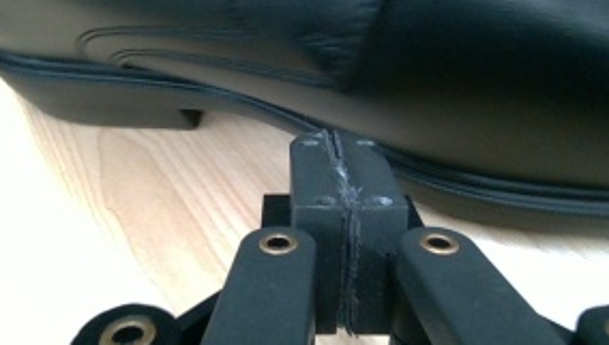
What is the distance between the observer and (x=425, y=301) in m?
0.063

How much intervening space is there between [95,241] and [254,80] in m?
0.094

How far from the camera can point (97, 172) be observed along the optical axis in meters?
0.170

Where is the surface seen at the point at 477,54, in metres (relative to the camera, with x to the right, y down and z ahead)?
(0.034, -0.023, 0.090)

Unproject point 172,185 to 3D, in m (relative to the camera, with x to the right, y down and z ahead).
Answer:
(-0.046, 0.004, 0.160)

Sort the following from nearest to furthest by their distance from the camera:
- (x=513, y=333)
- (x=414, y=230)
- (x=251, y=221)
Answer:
1. (x=513, y=333)
2. (x=414, y=230)
3. (x=251, y=221)

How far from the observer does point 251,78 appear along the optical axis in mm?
98

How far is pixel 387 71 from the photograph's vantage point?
0.092 m

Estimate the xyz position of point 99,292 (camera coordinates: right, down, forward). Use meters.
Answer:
(-0.065, 0.038, 0.149)

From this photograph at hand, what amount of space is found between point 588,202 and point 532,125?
0.019 meters

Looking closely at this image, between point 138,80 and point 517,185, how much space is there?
10.4 cm

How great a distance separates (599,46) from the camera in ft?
0.279

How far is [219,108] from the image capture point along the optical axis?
0.130 m

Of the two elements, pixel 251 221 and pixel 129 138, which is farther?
pixel 129 138

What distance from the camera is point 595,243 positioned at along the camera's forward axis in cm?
12.4

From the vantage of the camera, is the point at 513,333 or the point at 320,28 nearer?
the point at 513,333

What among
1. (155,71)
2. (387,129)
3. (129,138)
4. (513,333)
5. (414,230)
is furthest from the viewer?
(129,138)

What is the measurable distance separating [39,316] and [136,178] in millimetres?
53

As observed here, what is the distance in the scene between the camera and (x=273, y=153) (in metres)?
0.157

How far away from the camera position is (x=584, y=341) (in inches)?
2.25

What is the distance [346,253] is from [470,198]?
1.41 inches

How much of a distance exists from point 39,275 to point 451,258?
14.3cm

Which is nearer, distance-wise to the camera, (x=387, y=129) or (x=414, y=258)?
(x=414, y=258)
